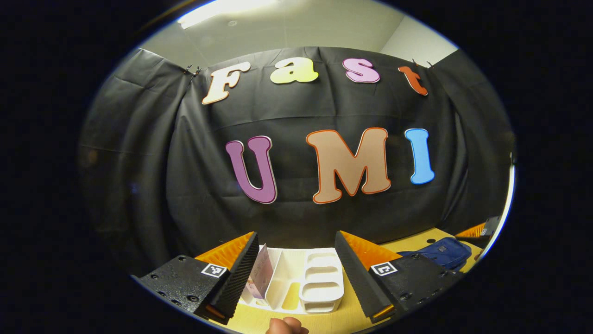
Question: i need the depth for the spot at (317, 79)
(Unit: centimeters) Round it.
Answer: About 56 centimeters from the camera.

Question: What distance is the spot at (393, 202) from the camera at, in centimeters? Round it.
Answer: It's roughly 54 centimeters from the lens.

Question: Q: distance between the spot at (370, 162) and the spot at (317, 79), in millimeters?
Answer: About 479 millimeters, straight-line.

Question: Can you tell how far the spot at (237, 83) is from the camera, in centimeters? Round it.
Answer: The camera is 59 centimeters from the spot at (237, 83).

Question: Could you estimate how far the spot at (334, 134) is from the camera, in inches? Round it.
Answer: Estimated at 21 inches.

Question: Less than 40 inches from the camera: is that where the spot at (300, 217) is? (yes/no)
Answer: yes

